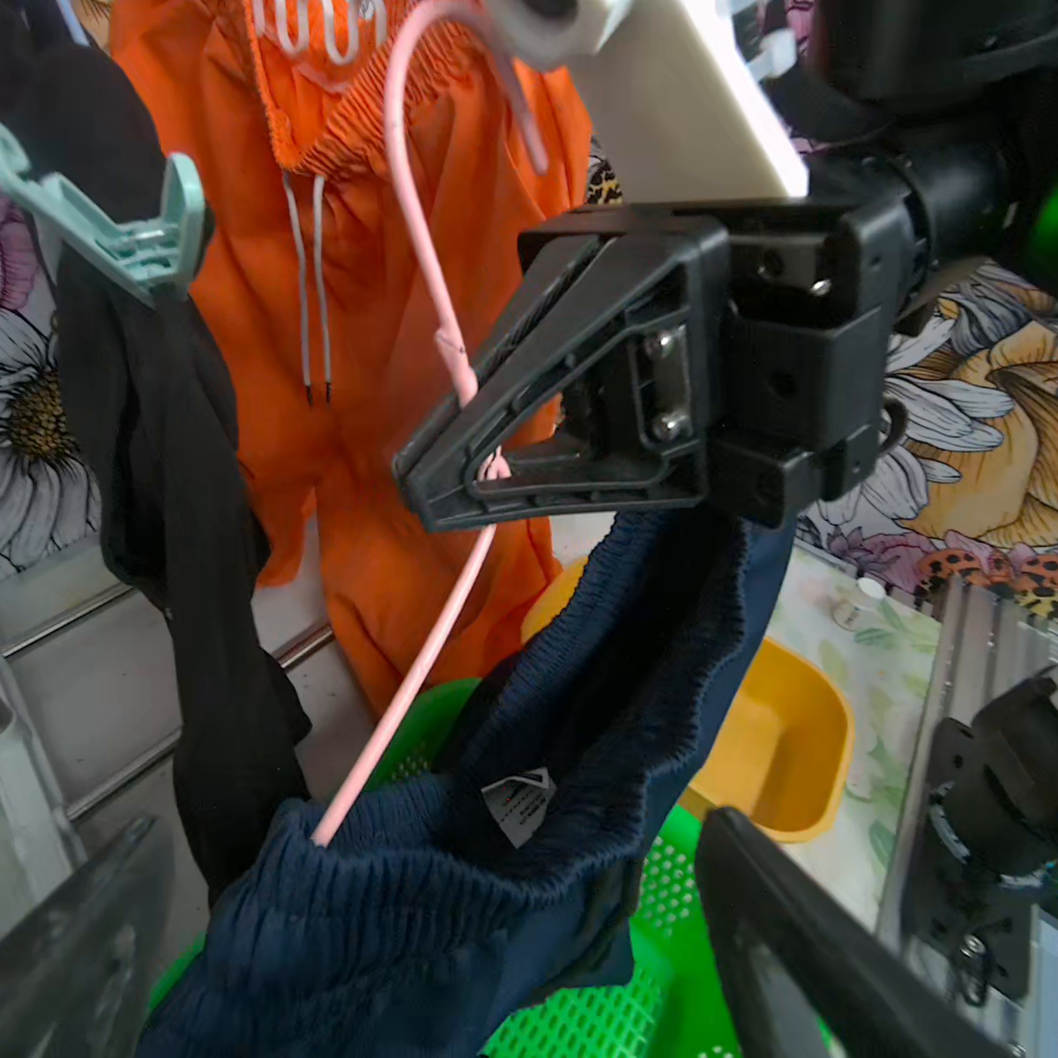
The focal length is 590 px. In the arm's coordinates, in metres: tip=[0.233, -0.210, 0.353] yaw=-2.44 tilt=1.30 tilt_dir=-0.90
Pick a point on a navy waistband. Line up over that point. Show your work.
Navy waistband: pixel (441, 898)
Going straight down, the gripper lands at: (421, 951)
Offset right in the picture ~ 0.004 m
Offset up in the picture ~ 0.008 m
Picture right, in the arm's axes = (cos(yaw), sin(yaw)) = (cos(-2.44), sin(-2.44)) = (-0.764, -0.645)
Picture up, in the arm's axes = (-sin(yaw), cos(yaw)) = (0.645, -0.764)
Move = offset right * picture right + offset up * picture up = 0.004 * (-0.764, -0.645) + 0.008 * (0.645, -0.764) = (0.002, -0.009) m
New position = tip + move = (0.233, -0.210) + (0.002, -0.009) = (0.235, -0.219) m
Distance to move = sqrt(0.002**2 + (-0.009)**2) = 0.009 m
Lined up before moving (within 0.02 m)? 0.009 < 0.02, so yes
